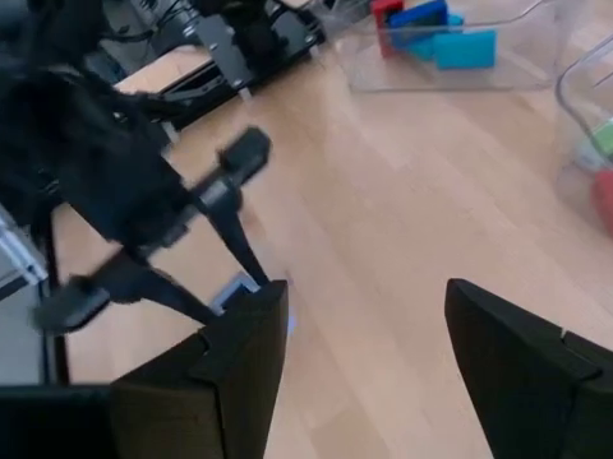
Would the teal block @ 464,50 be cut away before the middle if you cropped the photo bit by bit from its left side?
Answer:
no
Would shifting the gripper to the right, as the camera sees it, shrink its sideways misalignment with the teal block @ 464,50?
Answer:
yes
